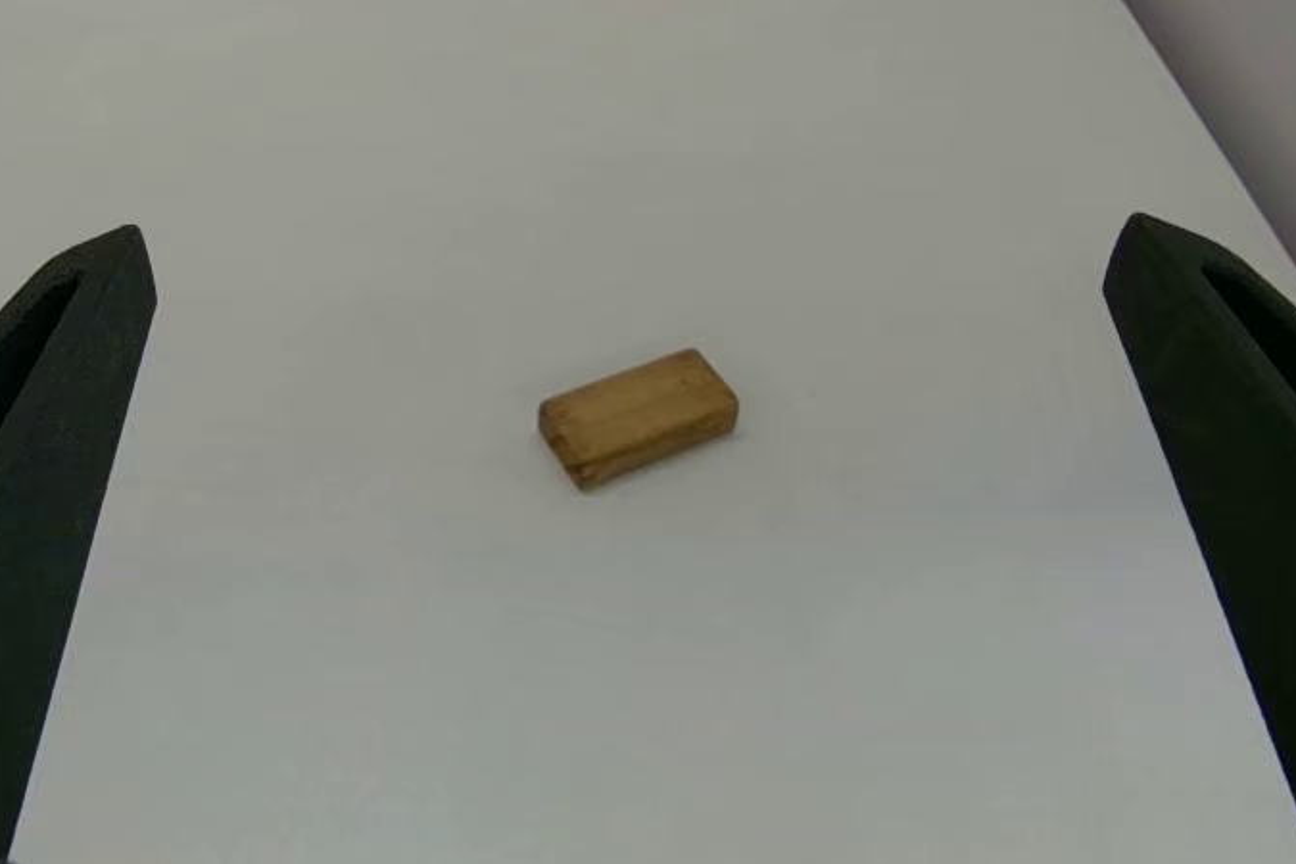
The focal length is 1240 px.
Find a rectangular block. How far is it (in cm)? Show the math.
Pixel: (638, 413)
Edges: (551, 451), (724, 382)
Apparent size = √((724 − 551)² + (451 − 382)²) = 186 px
Real size ≈ 6.3 cm
Depth = focal length × real size / apparent size = 1240 × 6.3 / 186 = 42.0 cm
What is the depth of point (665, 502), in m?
0.40
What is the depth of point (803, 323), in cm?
46.0
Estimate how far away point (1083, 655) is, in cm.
35.3
